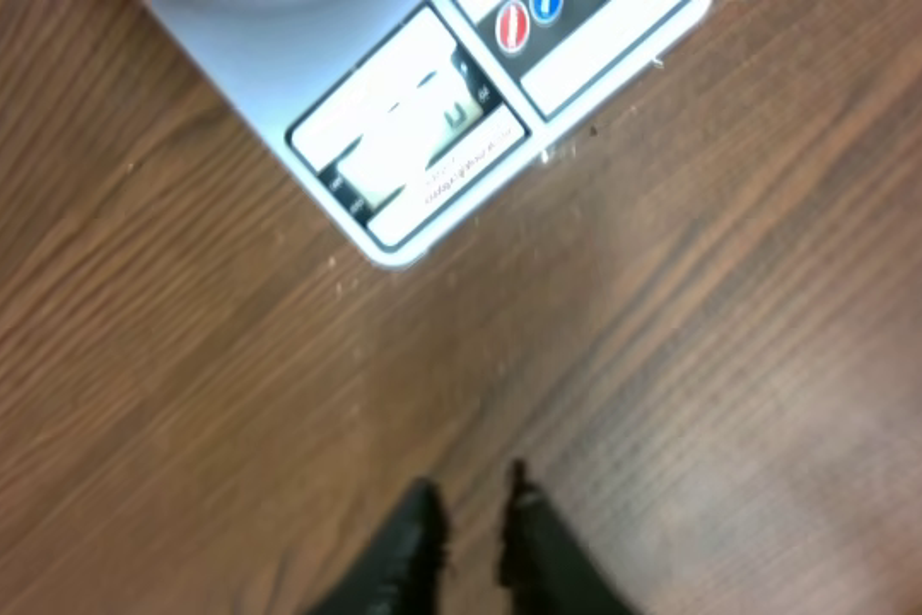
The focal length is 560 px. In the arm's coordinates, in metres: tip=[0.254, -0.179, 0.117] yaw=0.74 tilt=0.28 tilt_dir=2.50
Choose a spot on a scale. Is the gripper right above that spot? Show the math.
Scale: at (405, 96)
Spot straight below the gripper: (496, 335)
Gap right in the image ≈ -0.032 m
Gap up in the image ≈ 0.088 m
Image right, in the arm's axes = (cos(yaw), sin(yaw)) = (cos(0.74), sin(0.74)) = (0.738, 0.674)
Image up, in the arm's axes = (-sin(yaw), cos(yaw)) = (-0.674, 0.738)
Move = gap right · image right + gap up · image up = -0.032 · (0.738, 0.674) + 0.088 · (-0.674, 0.738) = (-0.083, 0.043) m
Target = tip + move = (0.254, -0.179) + (-0.083, 0.043) = (0.171, -0.136) m
Distance to move = √((-0.083)² + 0.043²) = 0.093 m
Lined up (within 0.02 m)? 0.093 ≥ 0.02, so no
